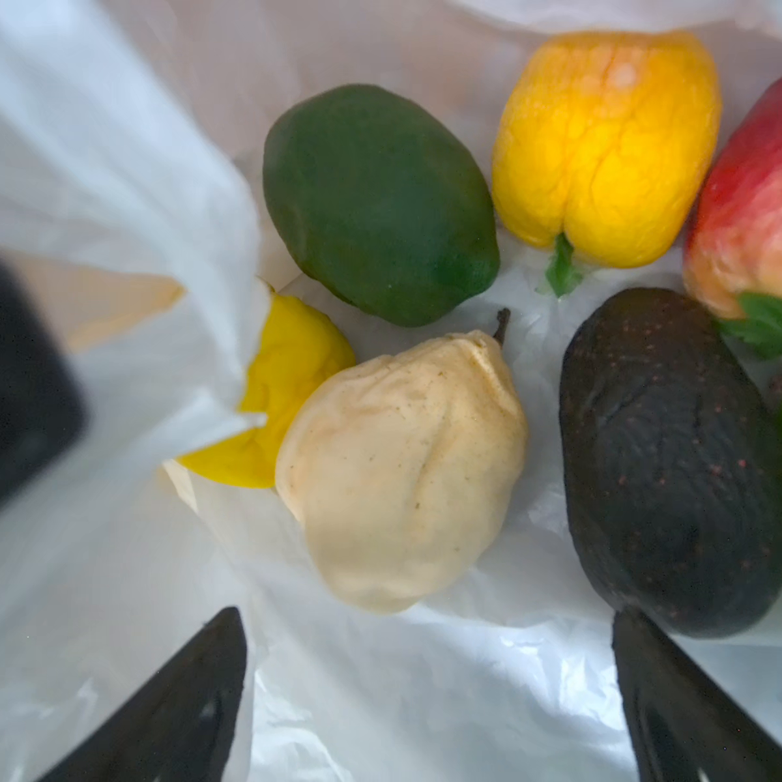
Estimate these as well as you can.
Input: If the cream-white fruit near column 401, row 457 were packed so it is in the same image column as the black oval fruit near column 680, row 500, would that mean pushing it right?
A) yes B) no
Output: A
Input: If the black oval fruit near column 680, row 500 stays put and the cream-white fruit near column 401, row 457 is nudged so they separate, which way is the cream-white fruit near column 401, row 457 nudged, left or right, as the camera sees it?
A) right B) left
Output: B
